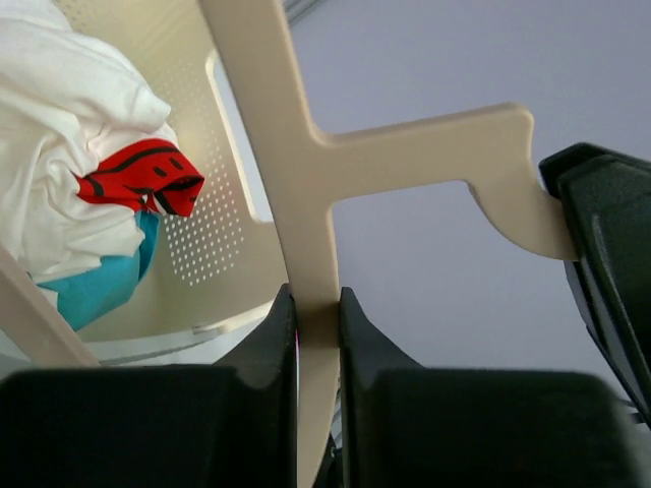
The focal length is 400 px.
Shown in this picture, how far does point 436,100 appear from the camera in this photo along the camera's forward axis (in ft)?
2.293

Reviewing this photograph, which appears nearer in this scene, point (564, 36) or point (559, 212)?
point (559, 212)

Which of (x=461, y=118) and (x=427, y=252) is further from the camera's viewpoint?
(x=427, y=252)

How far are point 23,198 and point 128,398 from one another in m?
0.300

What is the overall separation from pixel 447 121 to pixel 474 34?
0.689 m

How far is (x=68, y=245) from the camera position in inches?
11.75

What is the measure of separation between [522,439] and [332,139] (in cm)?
8.0

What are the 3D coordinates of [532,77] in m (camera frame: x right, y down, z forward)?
(0.330, -0.273, 0.630)

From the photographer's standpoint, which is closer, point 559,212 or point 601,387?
point 601,387

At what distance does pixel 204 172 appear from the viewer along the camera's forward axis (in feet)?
1.410

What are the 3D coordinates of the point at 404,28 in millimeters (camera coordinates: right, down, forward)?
(140, -396, 711)

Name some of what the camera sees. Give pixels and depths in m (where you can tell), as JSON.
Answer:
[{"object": "white clothes", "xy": [61, 154], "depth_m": 0.279}, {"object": "hanger", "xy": [305, 203]}]

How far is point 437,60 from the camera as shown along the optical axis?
0.691 m

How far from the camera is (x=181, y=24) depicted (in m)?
0.428

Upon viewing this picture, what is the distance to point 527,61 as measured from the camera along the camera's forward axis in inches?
24.82

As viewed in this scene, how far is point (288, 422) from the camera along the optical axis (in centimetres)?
7.8

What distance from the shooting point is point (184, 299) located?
0.436m

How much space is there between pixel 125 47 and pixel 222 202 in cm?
21.9
